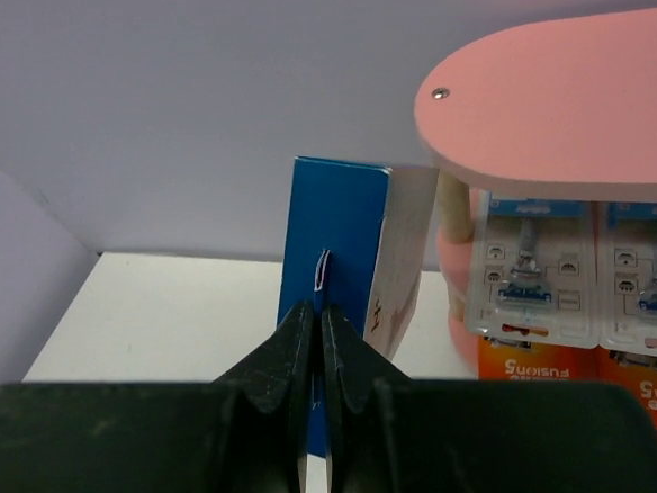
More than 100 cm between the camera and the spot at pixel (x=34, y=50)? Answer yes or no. no
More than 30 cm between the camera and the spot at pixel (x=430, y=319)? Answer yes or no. yes
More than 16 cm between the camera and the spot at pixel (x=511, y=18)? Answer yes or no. yes
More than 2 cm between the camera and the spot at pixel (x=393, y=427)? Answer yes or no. yes
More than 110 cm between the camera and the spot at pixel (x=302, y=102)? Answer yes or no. no
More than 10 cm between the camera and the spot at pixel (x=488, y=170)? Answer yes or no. yes
